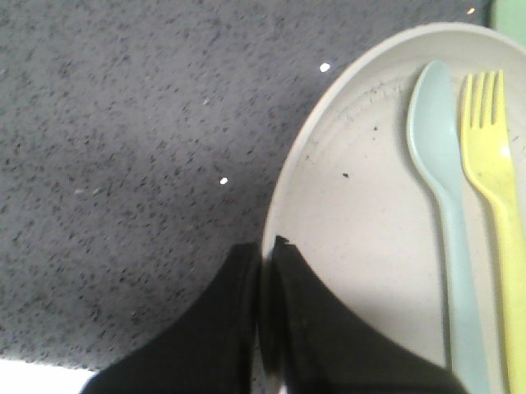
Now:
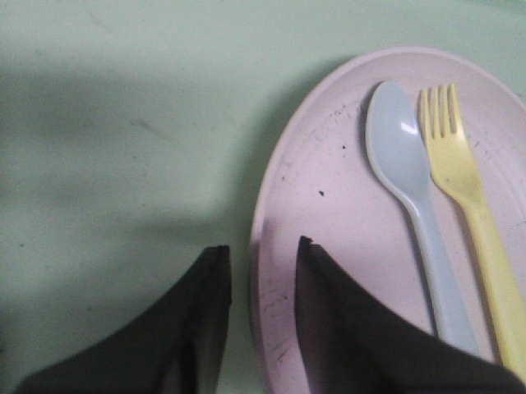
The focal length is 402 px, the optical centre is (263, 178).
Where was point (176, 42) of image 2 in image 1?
out of view
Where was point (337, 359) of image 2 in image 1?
on the gripper
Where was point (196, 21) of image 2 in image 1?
out of view
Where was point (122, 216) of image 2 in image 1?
out of view
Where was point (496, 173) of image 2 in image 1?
out of view
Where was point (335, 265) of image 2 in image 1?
on the gripper
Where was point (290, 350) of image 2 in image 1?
out of view
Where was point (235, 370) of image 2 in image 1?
out of view
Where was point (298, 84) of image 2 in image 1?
out of view
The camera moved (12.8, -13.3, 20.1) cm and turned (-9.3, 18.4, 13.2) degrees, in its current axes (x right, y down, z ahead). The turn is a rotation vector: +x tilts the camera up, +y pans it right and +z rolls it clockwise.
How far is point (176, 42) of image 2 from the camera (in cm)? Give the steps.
Match in image 1: out of view, so can't triangulate
Estimated depth ≈ 15.6 cm
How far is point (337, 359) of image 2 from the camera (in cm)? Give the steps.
Match in image 1: it moves with the camera, so can't triangulate
Estimated depth ≈ 8.1 cm
